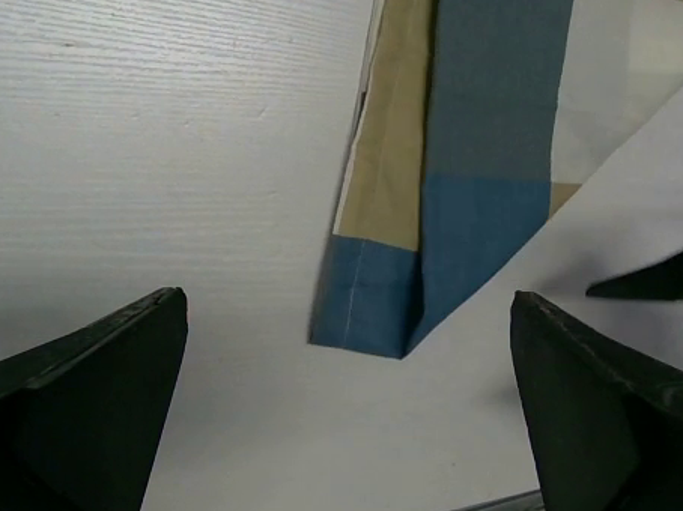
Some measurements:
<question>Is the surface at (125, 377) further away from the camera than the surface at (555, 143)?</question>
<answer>No</answer>
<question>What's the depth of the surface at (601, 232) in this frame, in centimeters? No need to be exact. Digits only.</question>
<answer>44</answer>
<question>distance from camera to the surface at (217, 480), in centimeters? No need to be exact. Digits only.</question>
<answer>35</answer>
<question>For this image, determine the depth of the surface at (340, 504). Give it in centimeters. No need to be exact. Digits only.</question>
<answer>39</answer>
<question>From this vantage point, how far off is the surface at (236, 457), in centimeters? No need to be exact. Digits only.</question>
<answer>35</answer>
